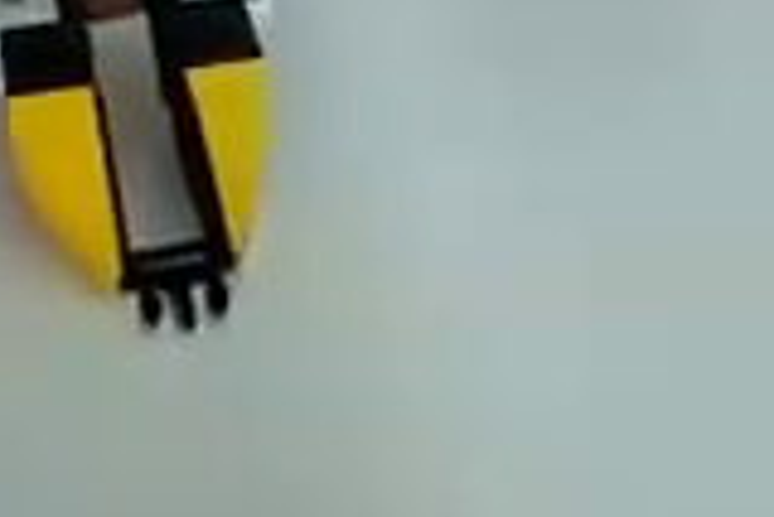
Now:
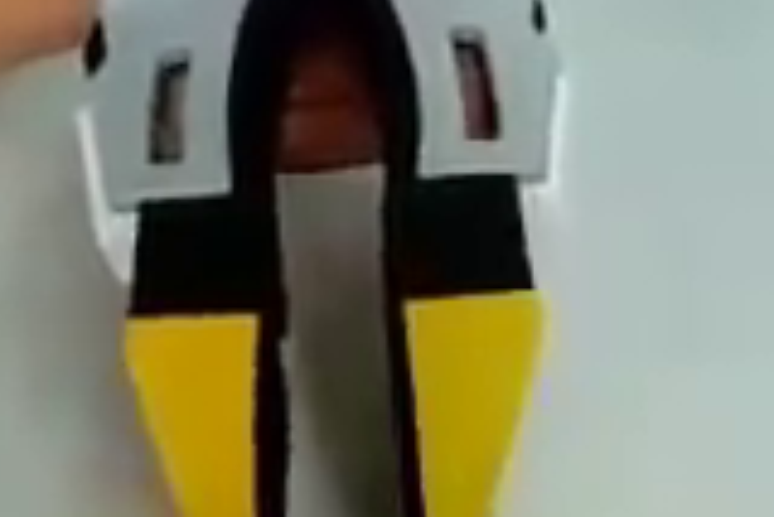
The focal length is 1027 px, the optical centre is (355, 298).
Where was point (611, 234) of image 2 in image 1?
[299, 145]
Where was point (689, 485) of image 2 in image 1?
[289, 346]
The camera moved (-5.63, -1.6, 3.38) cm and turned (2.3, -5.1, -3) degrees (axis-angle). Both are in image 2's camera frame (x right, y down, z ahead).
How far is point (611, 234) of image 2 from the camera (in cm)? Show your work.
Same point in image 1: (299, 145)
Lens distortion: small
Corrected for the turn = (299, 145) rotated by (-2.3, 5.1, 3) degrees = (397, 187)
Parallax in x = 397 - 611 = -214 px
Pixels from centre = 397 - 355 = 42 px
Depth = (focal length · move right - pixels from centre · move ahead) / parallax = (1027 · (-5.63) - 42 · 3.38) / (-214) = (-5782.01 - 141.96) / (-214) = -5923.97 / (-214) = 27.7 cm
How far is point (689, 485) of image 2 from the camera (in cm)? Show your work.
Same point in image 1: (289, 346)
Lens distortion: too large to triangulate
Estimated depth ≈ 17.8 cm
